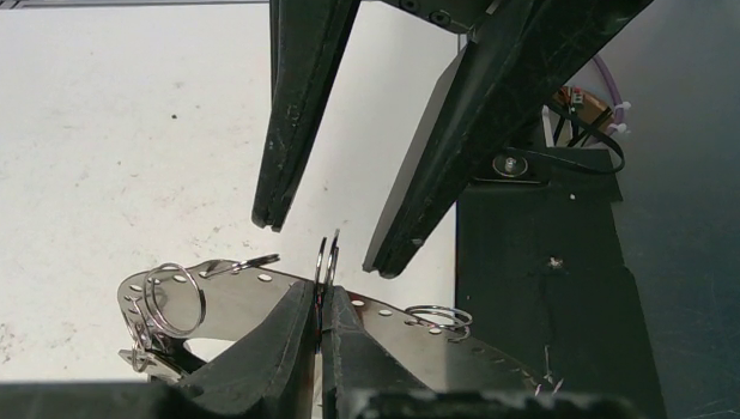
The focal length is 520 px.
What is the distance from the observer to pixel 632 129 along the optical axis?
510mm

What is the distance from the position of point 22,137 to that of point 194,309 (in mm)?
532

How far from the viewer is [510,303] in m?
0.389

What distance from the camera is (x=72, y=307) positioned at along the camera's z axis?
0.406m

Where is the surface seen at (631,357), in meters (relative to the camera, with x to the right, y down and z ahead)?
(0.178, 0.101, 0.359)

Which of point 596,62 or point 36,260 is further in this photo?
point 596,62

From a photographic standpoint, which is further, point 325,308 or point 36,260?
point 36,260

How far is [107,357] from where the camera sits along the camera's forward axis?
0.375 meters

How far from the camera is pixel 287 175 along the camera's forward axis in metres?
0.124

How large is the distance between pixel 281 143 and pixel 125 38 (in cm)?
67.0

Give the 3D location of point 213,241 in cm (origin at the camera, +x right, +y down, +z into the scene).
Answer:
(-13.7, 2.8, 44.4)

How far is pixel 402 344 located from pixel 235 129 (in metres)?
0.429

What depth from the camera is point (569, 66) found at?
109mm

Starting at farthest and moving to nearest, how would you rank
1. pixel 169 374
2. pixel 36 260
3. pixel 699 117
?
1. pixel 699 117
2. pixel 36 260
3. pixel 169 374

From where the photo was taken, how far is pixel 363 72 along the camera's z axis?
0.595 meters

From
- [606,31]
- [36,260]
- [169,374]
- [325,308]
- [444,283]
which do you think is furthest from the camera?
[36,260]

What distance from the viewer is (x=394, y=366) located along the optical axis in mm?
86

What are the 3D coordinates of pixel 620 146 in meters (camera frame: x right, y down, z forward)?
(0.232, -0.058, 0.496)

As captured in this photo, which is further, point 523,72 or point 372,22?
point 372,22

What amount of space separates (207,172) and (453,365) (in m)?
0.395

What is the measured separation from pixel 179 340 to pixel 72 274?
32.4 centimetres

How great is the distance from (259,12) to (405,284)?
1.538ft

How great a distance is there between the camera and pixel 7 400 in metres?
0.031
